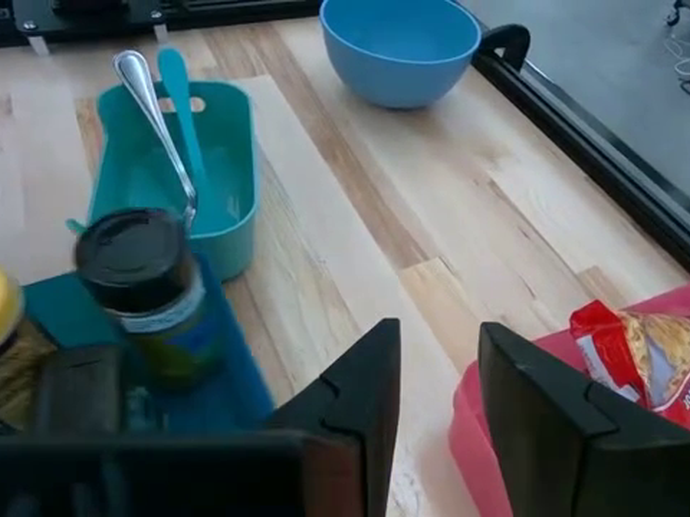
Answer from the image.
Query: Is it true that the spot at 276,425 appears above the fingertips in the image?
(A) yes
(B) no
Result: B
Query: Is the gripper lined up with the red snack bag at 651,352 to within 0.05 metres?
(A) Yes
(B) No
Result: B
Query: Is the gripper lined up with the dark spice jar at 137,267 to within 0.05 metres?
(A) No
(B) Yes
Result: A
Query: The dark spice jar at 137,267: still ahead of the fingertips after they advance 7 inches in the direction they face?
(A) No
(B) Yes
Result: A
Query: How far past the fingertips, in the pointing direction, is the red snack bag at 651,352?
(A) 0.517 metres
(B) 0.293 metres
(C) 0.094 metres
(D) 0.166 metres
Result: C
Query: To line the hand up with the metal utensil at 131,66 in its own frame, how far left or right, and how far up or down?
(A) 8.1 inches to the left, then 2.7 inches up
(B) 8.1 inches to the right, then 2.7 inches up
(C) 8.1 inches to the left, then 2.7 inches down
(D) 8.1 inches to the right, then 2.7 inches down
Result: A
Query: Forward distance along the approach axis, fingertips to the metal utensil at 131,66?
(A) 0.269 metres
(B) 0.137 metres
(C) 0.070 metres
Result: A
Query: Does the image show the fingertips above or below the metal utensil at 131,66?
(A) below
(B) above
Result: A
